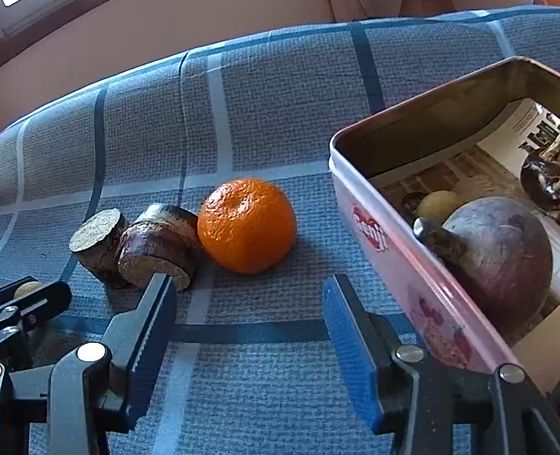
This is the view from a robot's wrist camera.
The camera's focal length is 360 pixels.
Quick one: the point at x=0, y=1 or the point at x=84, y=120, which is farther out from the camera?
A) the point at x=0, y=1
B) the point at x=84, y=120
A) the point at x=0, y=1
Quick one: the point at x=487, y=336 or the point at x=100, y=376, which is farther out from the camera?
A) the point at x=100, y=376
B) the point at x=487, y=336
B) the point at x=487, y=336
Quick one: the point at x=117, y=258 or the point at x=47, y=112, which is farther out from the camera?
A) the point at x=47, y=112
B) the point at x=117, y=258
A) the point at x=47, y=112
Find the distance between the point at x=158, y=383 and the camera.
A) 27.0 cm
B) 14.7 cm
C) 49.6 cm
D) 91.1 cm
B) 14.7 cm
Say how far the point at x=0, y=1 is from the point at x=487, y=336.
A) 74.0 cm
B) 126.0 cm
B) 126.0 cm
